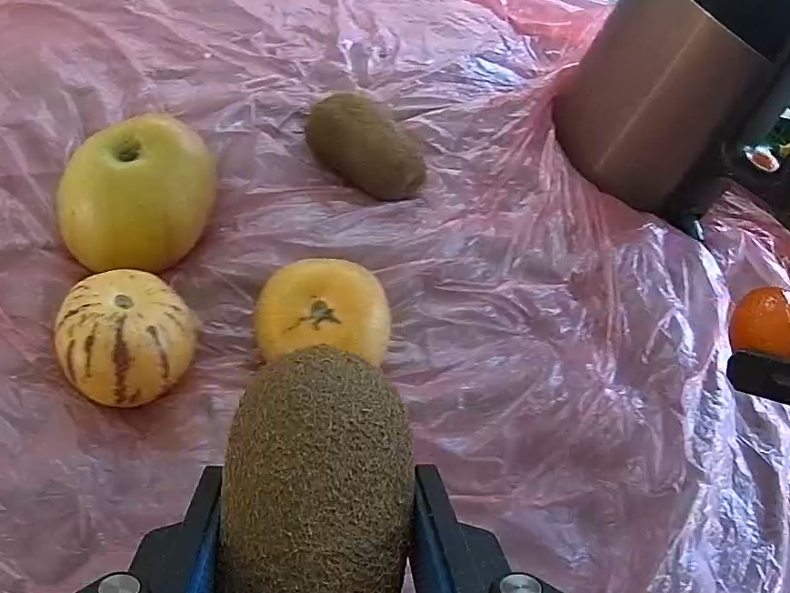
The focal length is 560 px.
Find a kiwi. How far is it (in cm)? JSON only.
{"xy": [319, 448], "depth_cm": 9.2}
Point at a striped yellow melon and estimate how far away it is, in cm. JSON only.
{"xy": [122, 329], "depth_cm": 18.2}
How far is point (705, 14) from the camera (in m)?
0.22
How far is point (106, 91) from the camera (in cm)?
27.2
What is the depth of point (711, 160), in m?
0.28
